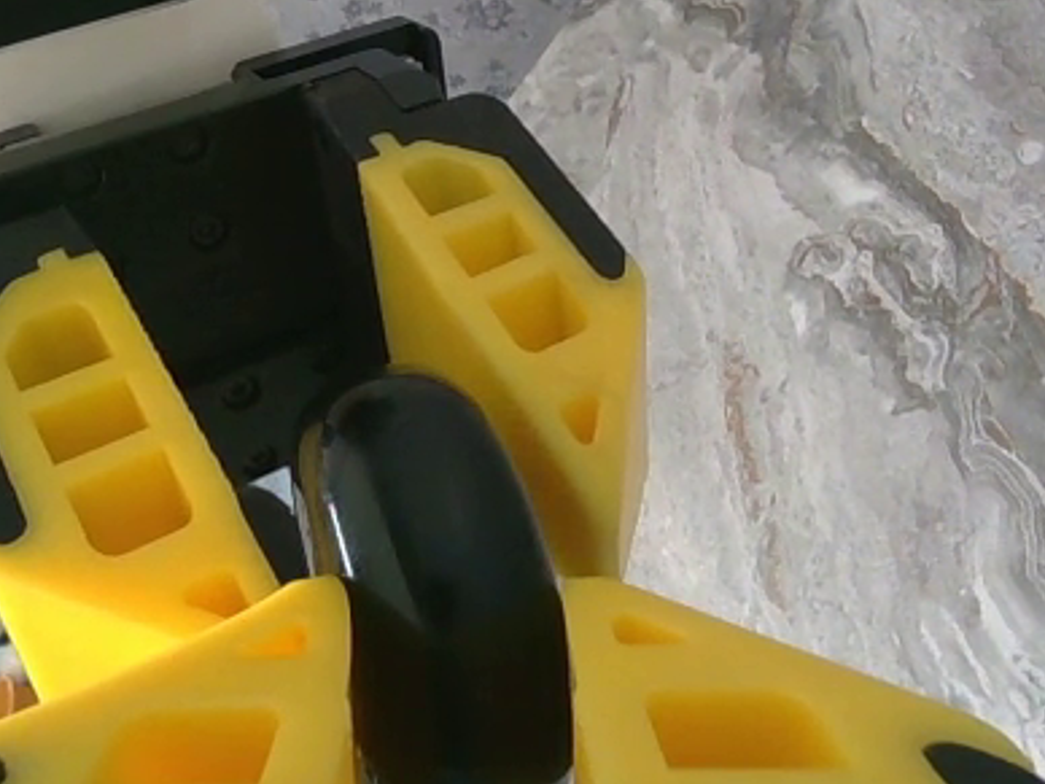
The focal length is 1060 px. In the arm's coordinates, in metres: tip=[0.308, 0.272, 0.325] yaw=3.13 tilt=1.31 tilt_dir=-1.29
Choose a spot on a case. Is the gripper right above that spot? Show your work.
Case: pixel (434, 626)
Where the gripper would land: (462, 633)
Offset right in the picture ~ 0.005 m (measured in the arm's xy plane; from this camera angle, the point appears left of the landing spot)
Offset up in the picture ~ -0.003 m
Picture right, in the arm's axes = (cos(yaw), sin(yaw)) = (cos(3.13), sin(3.13)) = (-1.000, 0.012)
Picture up, in the arm's axes = (-sin(yaw), cos(yaw)) = (-0.012, -1.000)
Move = offset right * picture right + offset up * picture up = 0.005 * (-1.000, 0.012) + (-0.003) * (-0.012, -1.000) = (-0.005, 0.003) m
New position = tip + move = (0.308, 0.272) + (-0.005, 0.003) = (0.303, 0.275) m
Distance to move = sqrt((-0.005)**2 + 0.003**2) = 0.006 m
Lined up (within 0.02 m)? 0.006 < 0.02, so yes
